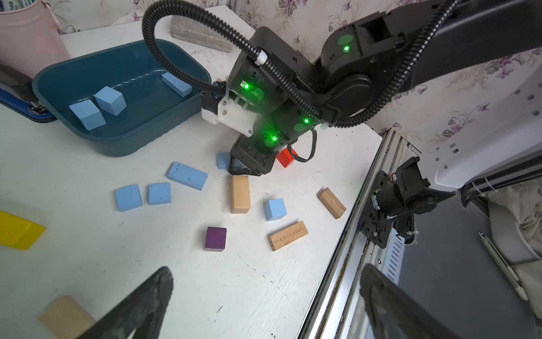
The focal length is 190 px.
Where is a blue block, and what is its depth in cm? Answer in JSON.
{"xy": [187, 175], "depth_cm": 33.3}
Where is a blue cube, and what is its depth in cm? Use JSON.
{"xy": [110, 98], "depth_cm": 33.3}
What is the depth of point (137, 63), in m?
0.388
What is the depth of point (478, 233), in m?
0.549
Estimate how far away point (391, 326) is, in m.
0.080
